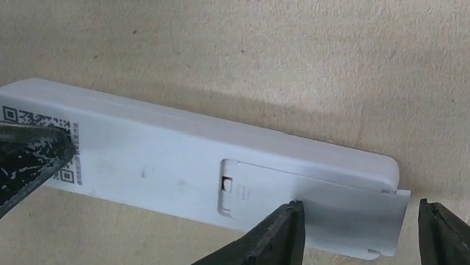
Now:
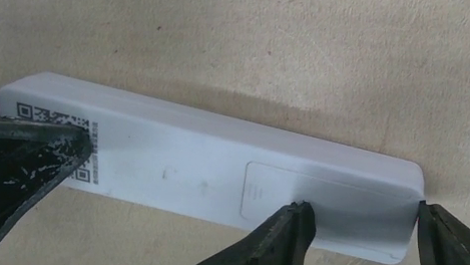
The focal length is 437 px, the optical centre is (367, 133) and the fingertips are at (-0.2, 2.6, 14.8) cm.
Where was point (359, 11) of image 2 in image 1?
[326, 6]
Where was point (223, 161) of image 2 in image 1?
[199, 158]
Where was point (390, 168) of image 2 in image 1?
[365, 162]
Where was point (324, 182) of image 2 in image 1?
[301, 178]
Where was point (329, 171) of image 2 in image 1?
[306, 167]
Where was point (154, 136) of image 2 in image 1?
[132, 135]
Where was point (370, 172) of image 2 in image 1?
[347, 167]
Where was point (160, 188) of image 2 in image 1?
[140, 186]
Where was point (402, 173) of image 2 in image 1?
[377, 166]
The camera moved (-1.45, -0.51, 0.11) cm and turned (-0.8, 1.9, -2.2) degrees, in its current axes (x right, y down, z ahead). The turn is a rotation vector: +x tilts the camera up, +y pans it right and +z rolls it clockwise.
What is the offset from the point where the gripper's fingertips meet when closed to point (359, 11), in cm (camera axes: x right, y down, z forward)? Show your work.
Match in image 1: (326, 6)
Lens distortion: small
With the camera's turn undone = (326, 6) rotated by (0.8, -1.9, 2.2) degrees = (316, -3)
Disparity in x = 316 − 359 = -43 px
Pixels from centre = 316 − 367 = -51 px
Depth = (focal length × move right − pixels from centre × move ahead) ÷ disparity = (437 × (-1.45) − (-51) × 0.11) ÷ (-43) = (-633.65 − (-5.61)) ÷ (-43) = -628.04 ÷ (-43) = 14.6 cm
Right of the camera = (x − centre x) × depth ÷ focal length = (359 − 367) × 14.6 ÷ 437 = -0.3 cm
Down from the camera = (y − centre y) × depth ÷ focal length = (11 − 133) × 14.6 ÷ 437 = -4.1 cm
Offset = (right, down, depth) − fingertips = (-0.3, -4.1, 14.6) − (-0.2, 2.6, 14.8) = (-0.1, -6.7, -0.2) cm
Between the fingers? no
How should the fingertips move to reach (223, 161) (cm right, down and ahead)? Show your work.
Match in image 1: (199, 158)
Lens distortion: small
With the camera's turn undone = (199, 158) rotated by (0.8, -1.9, 2.2) degrees = (182, 145)
Disparity in x = 182 − 223 = -41 px
Pixels from centre = 182 − 367 = -185 px
Depth = (focal length × move right − pixels from centre × move ahead) ÷ disparity = (437 × (-1.45) − (-185) × 0.11) ÷ (-41) = (-633.65 − (-20.35)) ÷ (-41) = -613.3 ÷ (-41) = 15.0 cm
Right of the camera = (x − centre x) × depth ÷ focal length = (223 − 367) × 15.0 ÷ 437 = -4.9 cm
Down from the camera = (y − centre y) × depth ÷ focal length = (161 − 133) × 15.0 ÷ 437 = 1.0 cm
Offset = (right, down, depth) − fingertips = (-4.9, 1.0, 15.0) − (-0.2, 2.6, 14.8) = (-4.7, -1.6, 0.2) cm
Between the fingers? maybe
